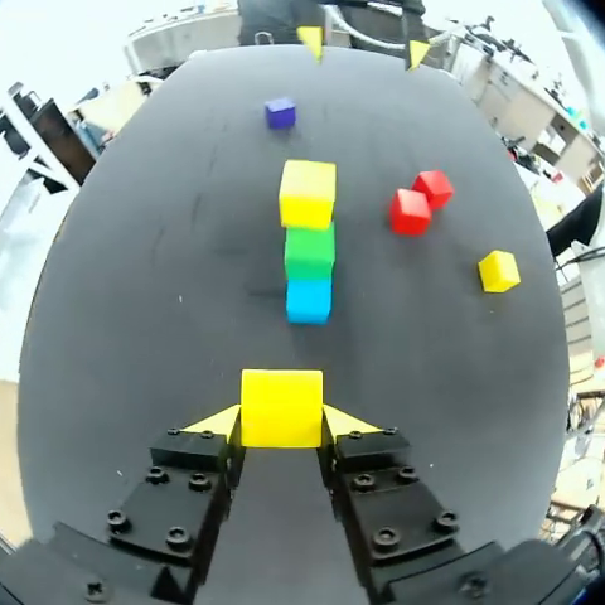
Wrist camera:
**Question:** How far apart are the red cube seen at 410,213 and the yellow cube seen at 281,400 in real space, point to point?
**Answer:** My estimate is 19.0 cm.

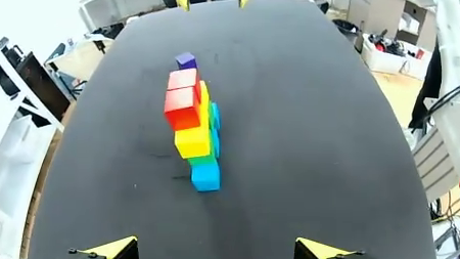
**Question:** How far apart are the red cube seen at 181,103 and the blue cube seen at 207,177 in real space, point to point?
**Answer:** My estimate is 9.6 cm.

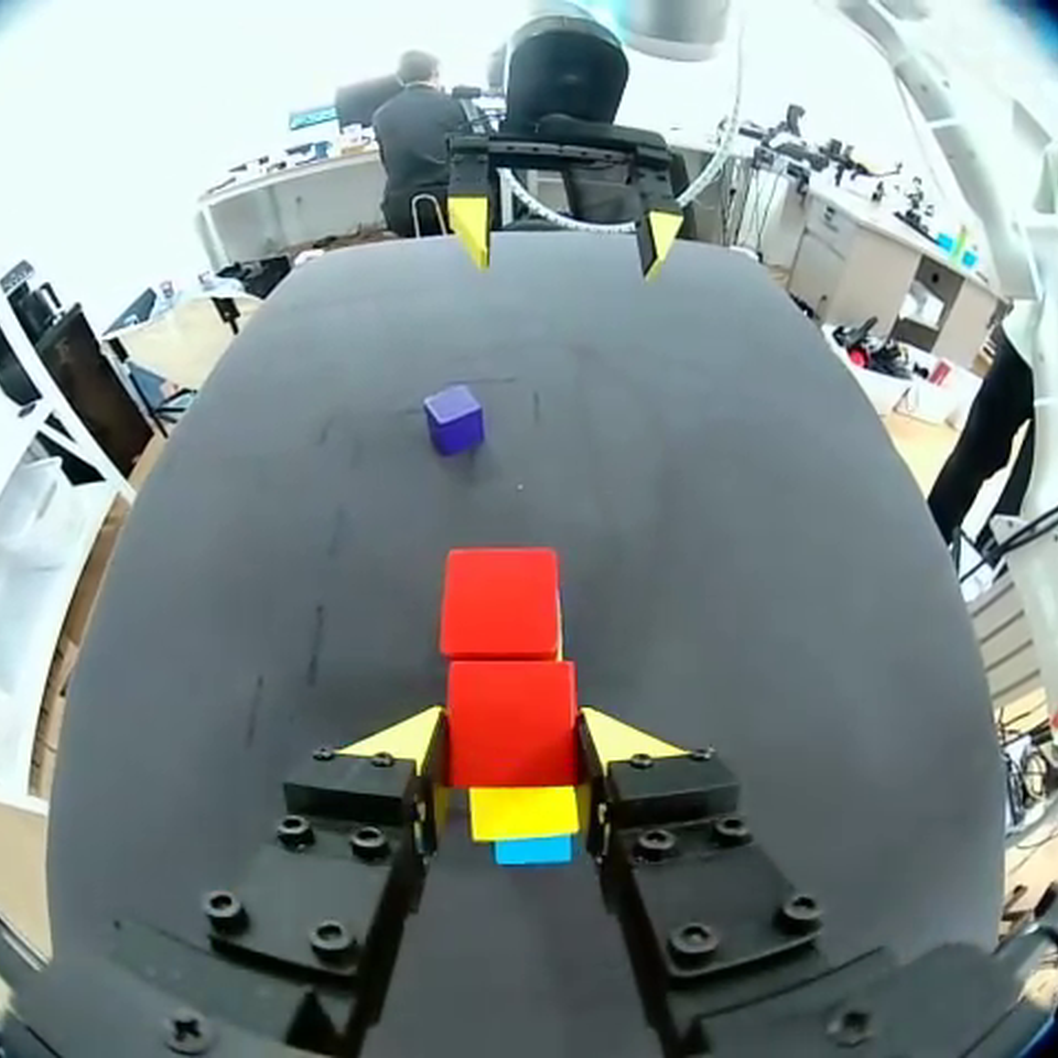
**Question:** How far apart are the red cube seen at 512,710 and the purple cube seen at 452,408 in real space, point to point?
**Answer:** My estimate is 23.3 cm.

